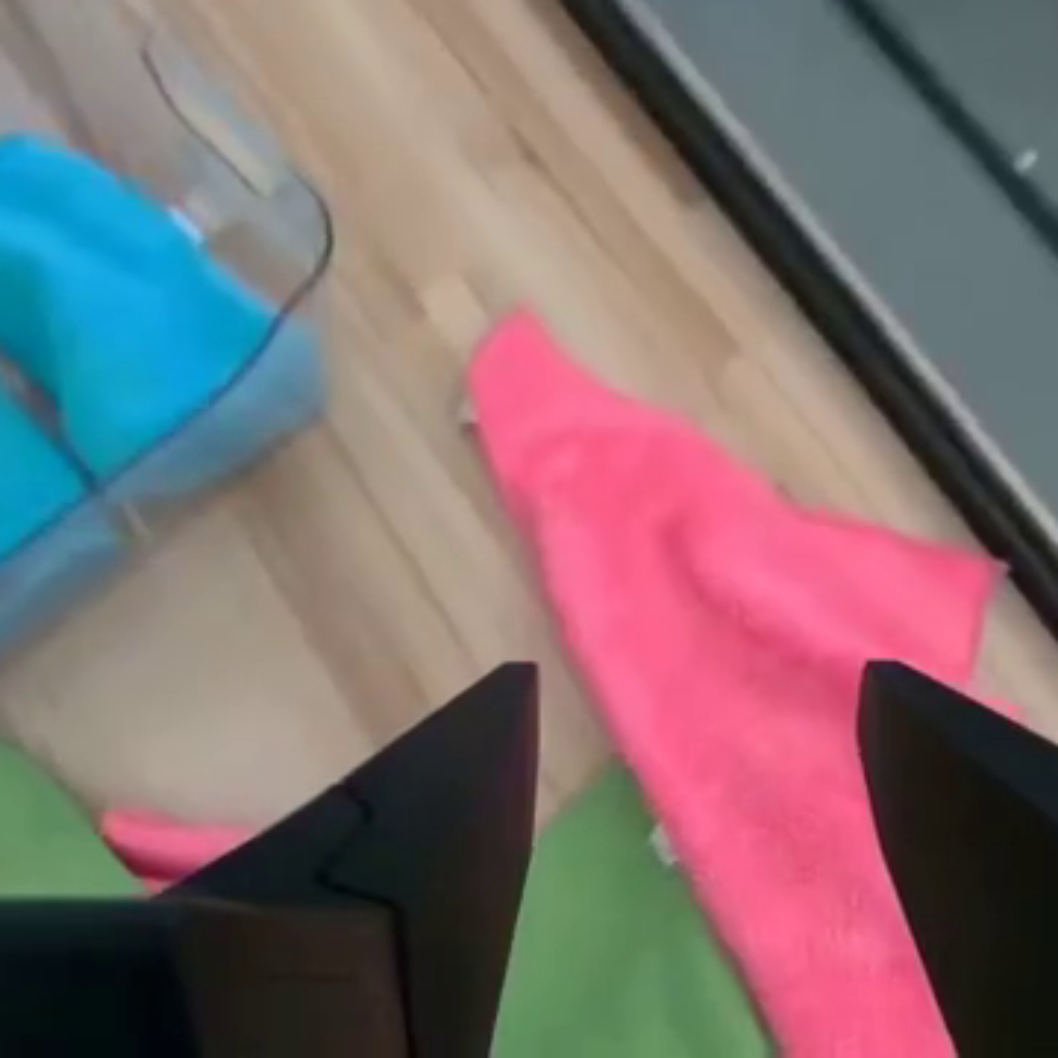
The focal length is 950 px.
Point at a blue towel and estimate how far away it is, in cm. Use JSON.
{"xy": [39, 245], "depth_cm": 35.7}
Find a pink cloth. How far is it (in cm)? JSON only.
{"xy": [733, 598], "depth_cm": 39.8}
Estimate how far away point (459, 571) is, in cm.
40.0
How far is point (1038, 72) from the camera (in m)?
1.719
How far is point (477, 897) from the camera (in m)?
0.077
